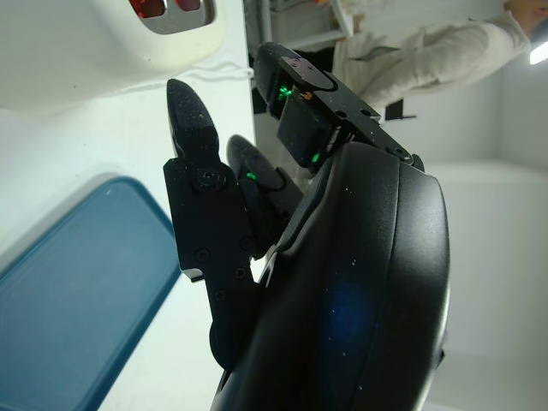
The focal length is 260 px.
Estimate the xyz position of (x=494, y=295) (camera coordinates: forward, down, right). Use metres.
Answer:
(2.580, 0.970, 2.344)

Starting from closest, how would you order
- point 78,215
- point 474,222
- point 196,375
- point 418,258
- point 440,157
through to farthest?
point 418,258
point 78,215
point 196,375
point 474,222
point 440,157

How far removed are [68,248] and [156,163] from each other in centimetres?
14.0

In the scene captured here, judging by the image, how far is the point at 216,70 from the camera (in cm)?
45.5

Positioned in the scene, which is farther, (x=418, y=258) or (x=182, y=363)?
(x=182, y=363)

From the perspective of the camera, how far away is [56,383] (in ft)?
0.83

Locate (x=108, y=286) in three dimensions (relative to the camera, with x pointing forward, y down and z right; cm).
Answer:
(28.7, 9.6, -17.6)

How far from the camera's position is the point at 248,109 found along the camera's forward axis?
556 millimetres

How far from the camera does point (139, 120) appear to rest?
318 millimetres

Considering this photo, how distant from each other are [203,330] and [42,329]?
0.26 metres

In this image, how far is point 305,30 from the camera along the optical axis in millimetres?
2261

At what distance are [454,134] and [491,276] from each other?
1.62 m

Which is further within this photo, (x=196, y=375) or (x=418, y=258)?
(x=196, y=375)

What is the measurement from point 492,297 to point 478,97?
7.120 feet

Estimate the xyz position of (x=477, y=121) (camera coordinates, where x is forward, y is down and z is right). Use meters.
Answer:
(2.894, -0.910, 2.416)

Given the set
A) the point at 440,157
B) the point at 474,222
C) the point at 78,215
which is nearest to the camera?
the point at 78,215

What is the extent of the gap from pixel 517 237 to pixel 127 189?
3.37 metres

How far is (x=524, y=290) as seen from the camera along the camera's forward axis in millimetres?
2470

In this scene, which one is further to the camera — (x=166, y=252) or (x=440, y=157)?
(x=440, y=157)

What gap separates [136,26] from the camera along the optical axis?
129 mm

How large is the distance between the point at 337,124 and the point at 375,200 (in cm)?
3.9

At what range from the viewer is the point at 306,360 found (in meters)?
0.05

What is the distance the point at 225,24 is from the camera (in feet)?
0.65
